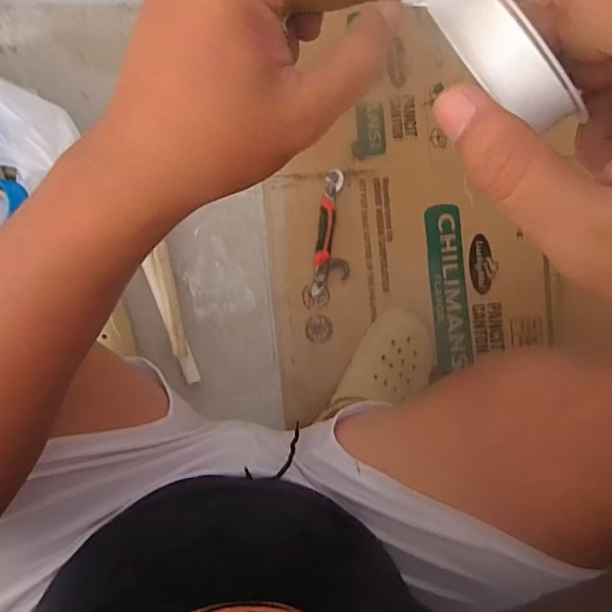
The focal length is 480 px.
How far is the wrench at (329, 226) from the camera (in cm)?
72.5
